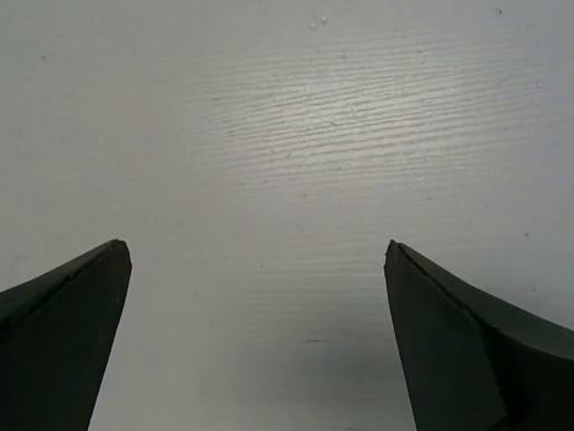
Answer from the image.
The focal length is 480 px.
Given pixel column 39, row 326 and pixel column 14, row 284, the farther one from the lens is pixel column 14, row 284.
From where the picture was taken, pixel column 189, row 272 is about 28.8 centimeters away.
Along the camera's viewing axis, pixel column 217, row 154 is 28.2 centimeters out.
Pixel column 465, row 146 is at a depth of 24.8 centimeters.
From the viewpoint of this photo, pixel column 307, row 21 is 26.7 centimeters away.
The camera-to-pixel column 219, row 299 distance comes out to 28.3 centimeters.
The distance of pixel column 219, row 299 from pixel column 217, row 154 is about 8.5 centimeters.
